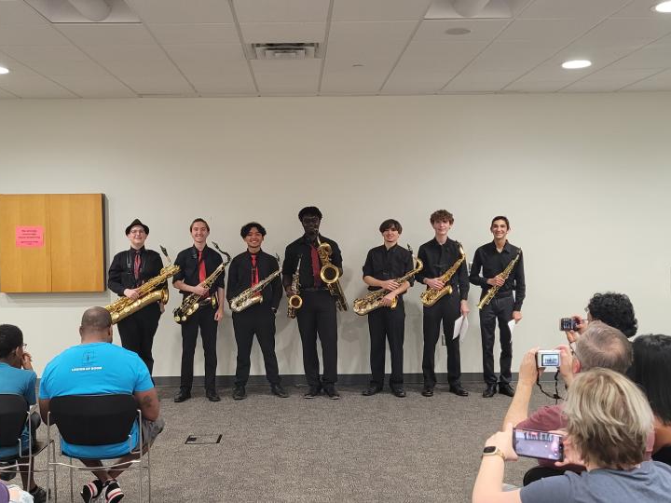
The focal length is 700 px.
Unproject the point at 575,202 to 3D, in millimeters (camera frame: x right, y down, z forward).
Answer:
(2531, -516, 7439)

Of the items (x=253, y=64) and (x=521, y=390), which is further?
(x=253, y=64)

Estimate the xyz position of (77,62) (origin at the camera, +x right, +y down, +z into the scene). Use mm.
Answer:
(-2101, -1538, 5662)

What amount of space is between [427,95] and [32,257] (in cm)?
444

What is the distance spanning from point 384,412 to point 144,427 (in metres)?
2.83

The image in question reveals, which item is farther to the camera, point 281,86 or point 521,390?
point 281,86

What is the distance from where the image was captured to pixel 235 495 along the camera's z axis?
4.16 meters

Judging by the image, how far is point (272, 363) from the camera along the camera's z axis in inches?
269

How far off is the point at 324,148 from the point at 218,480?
3.89m

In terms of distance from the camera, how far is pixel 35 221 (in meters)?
7.16

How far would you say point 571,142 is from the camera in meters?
7.41

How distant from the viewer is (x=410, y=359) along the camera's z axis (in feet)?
24.3

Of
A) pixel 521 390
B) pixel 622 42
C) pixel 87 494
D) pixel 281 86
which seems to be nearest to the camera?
pixel 521 390

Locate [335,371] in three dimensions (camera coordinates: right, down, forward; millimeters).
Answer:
(-6, 1167, 6818)

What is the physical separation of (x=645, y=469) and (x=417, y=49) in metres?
4.17

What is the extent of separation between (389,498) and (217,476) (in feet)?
3.77

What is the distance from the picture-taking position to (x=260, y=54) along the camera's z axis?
554 cm

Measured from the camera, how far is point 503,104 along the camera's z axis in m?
7.38

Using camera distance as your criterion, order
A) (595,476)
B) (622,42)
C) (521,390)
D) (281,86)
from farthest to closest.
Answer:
1. (281,86)
2. (622,42)
3. (521,390)
4. (595,476)

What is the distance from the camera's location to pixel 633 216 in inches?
294

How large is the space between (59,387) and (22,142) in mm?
4620

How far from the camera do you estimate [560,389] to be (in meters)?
7.39

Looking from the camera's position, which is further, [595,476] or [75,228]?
[75,228]
